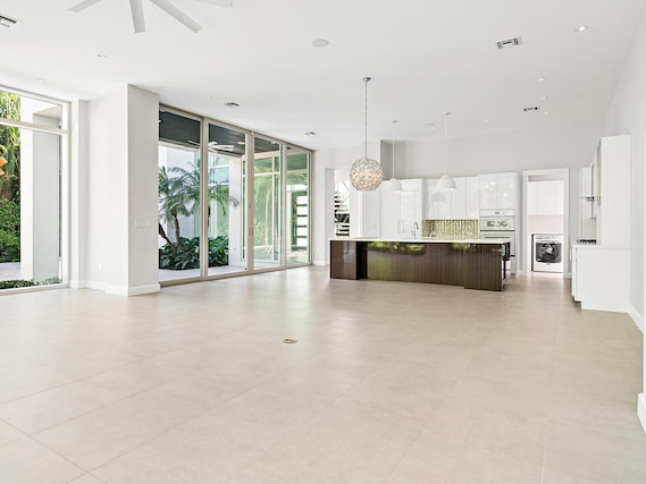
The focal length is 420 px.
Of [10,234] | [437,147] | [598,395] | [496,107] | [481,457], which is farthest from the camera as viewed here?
[437,147]

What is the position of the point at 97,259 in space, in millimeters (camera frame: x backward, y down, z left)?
(-7348, 300, 3998)

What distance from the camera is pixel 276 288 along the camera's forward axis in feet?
24.8

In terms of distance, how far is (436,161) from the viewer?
35.6 ft

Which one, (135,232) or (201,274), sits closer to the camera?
(135,232)

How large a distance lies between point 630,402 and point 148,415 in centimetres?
288

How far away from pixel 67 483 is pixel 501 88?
7435 mm

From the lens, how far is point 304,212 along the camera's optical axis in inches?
473

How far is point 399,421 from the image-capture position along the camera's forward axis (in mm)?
2354

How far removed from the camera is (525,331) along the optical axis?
4.45 m

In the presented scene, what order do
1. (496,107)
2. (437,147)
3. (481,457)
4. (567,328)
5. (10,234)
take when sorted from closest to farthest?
(481,457) < (567,328) < (10,234) < (496,107) < (437,147)

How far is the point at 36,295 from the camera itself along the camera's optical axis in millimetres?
6731

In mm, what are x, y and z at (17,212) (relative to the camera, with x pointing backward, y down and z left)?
(-6915, -495, 5118)

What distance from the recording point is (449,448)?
207cm

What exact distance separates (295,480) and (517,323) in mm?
3800

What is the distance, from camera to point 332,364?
3325 millimetres

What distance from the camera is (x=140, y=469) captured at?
5.99 feet

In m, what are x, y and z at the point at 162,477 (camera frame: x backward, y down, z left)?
(-1.77, 1.00, 0.68)

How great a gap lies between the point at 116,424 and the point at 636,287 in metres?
5.42

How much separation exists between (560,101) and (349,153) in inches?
213

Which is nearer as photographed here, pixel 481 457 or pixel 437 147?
pixel 481 457

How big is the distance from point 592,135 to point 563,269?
2.96m

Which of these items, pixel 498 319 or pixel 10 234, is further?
pixel 10 234
